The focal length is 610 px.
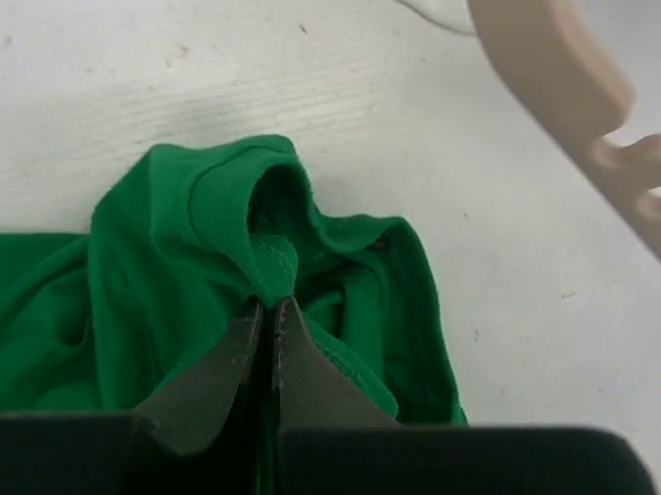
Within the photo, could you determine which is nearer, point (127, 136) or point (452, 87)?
point (127, 136)

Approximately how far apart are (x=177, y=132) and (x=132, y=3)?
6.1 cm

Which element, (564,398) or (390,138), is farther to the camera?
(564,398)

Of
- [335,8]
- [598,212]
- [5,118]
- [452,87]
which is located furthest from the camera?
[598,212]

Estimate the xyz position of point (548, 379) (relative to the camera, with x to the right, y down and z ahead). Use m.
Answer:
(0.126, 0.076, 0.356)

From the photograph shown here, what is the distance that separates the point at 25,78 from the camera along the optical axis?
0.833 ft

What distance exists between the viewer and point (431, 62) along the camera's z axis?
31.7 centimetres

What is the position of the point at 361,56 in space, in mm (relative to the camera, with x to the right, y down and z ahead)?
(15, -97, 304)

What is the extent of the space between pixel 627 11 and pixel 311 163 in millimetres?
213

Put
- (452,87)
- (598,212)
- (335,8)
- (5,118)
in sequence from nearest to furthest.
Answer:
(5,118) < (335,8) < (452,87) < (598,212)

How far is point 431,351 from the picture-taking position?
0.937 feet

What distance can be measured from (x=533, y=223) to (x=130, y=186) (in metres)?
0.219

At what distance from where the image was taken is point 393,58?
1.016ft

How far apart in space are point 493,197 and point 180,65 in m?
0.179

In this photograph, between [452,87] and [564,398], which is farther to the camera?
[564,398]

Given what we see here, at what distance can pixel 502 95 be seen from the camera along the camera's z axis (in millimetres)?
333

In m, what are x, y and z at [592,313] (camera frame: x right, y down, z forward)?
(0.154, 0.039, 0.363)

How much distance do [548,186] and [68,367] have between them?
10.59 inches

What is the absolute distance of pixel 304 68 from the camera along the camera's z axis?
295mm

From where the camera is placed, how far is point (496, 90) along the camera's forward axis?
331mm

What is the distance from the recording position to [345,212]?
307 millimetres

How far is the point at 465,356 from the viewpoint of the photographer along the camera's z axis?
0.337 metres
